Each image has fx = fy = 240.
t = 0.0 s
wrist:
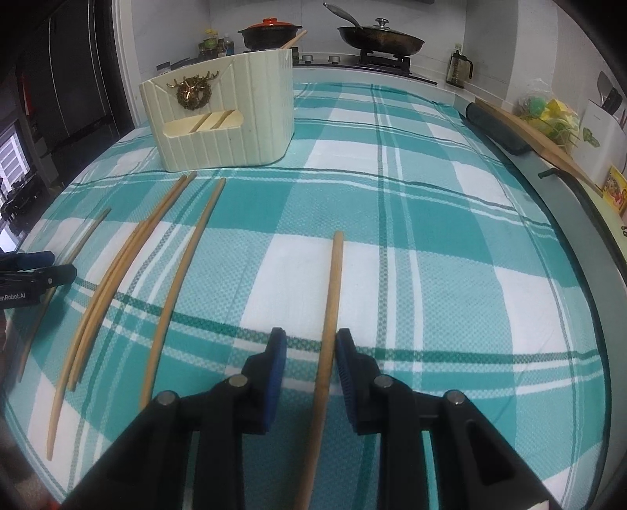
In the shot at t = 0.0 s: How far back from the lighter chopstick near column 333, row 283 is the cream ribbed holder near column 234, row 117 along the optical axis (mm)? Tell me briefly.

About 41 mm further away.

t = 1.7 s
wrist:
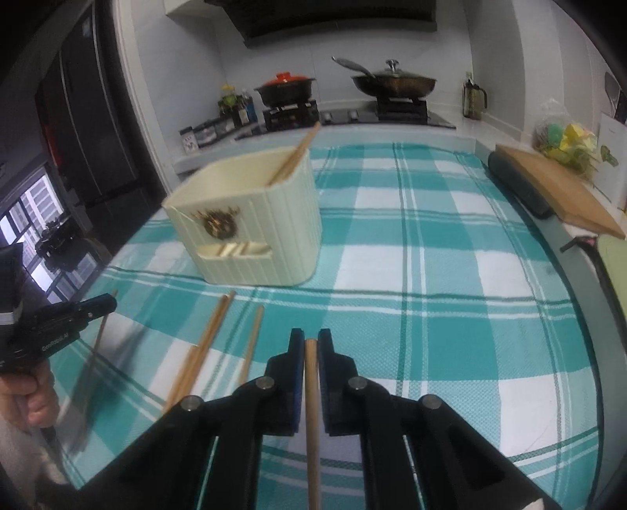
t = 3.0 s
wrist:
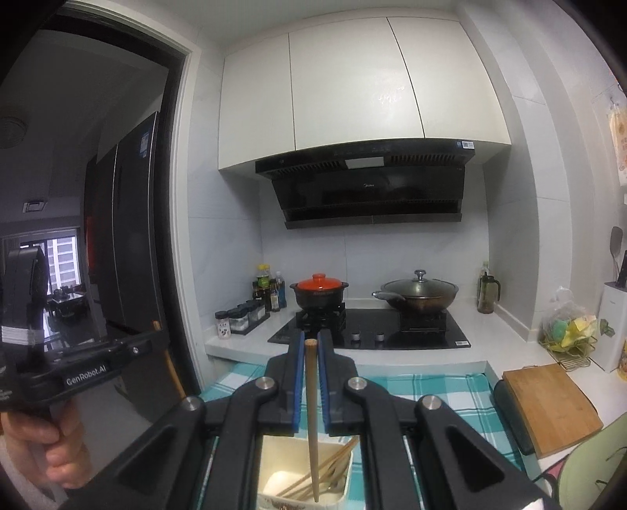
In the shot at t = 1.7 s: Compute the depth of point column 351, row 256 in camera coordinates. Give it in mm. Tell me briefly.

Estimated at 296 mm.

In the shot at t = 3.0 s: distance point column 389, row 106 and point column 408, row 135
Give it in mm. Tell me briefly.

139 mm

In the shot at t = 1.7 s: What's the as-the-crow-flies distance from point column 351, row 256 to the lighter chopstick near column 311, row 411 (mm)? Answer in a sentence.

The distance is about 215 mm.

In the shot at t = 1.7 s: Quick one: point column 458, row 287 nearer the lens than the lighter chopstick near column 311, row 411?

no

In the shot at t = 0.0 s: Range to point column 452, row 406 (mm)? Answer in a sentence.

It's 60 mm away.

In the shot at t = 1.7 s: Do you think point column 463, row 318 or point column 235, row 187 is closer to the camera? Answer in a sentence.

Point column 463, row 318 sits closer.

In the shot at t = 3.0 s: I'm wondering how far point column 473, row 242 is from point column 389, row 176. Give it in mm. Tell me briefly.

About 546 mm, straight-line.

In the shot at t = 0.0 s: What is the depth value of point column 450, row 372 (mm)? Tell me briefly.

Around 109 mm.

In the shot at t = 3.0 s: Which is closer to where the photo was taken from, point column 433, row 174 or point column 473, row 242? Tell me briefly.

Point column 433, row 174, it seems.

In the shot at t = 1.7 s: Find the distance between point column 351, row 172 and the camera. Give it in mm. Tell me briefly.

480 mm or so.

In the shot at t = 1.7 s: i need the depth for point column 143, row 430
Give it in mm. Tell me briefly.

Around 163 mm.

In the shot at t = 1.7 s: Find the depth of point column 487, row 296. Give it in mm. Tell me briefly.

Looks like 213 mm.

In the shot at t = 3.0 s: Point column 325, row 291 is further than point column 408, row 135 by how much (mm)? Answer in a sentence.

My estimate is 228 mm.

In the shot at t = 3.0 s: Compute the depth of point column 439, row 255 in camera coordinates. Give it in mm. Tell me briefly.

Approximately 1074 mm.

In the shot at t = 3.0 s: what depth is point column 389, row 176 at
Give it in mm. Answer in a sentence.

That's 923 mm.

